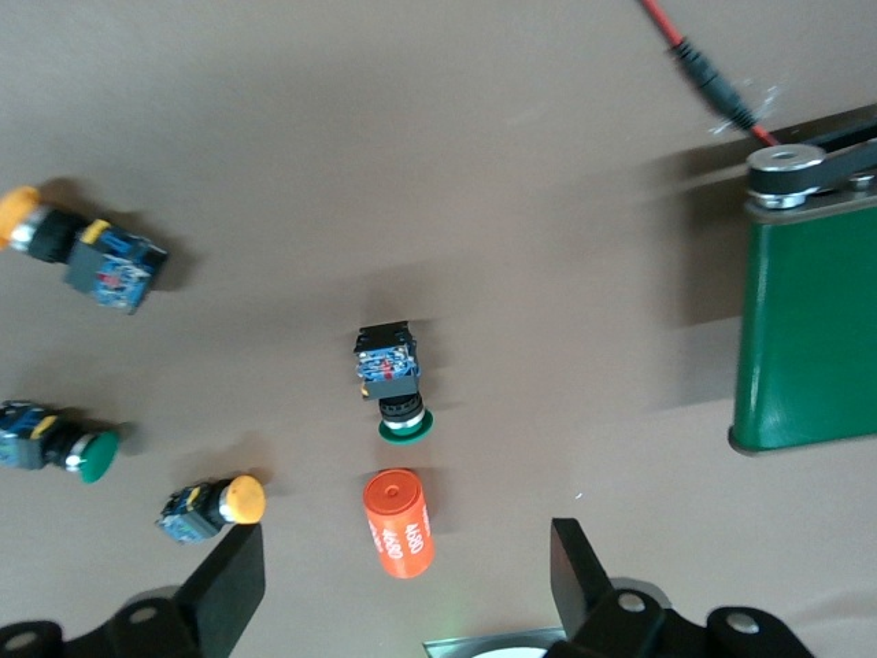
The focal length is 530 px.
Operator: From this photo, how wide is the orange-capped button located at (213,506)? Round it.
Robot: 0.04 metres.
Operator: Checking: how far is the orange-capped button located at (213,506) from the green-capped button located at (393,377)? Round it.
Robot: 0.20 metres.
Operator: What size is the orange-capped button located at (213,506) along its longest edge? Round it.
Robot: 0.08 metres.
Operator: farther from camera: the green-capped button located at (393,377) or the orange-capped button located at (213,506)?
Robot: The orange-capped button.
